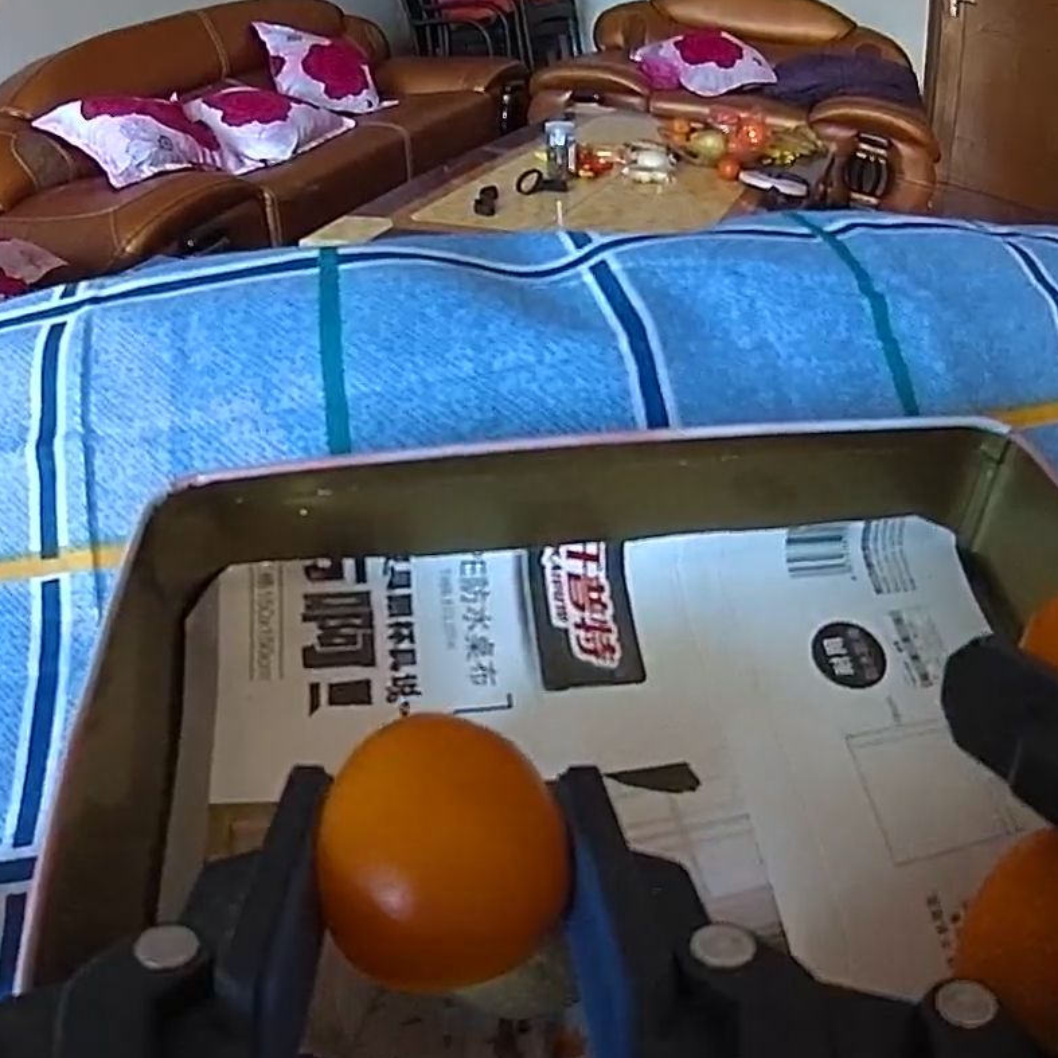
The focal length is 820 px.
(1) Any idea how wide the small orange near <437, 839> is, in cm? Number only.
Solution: 3
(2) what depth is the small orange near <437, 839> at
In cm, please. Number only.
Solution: 9
